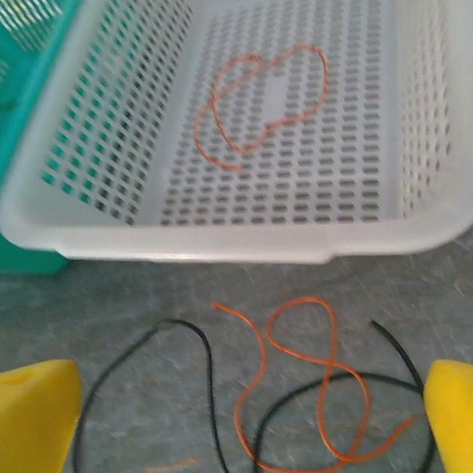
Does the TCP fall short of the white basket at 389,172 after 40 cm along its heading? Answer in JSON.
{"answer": false}
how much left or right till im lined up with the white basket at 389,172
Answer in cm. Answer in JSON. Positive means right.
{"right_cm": 9.4}
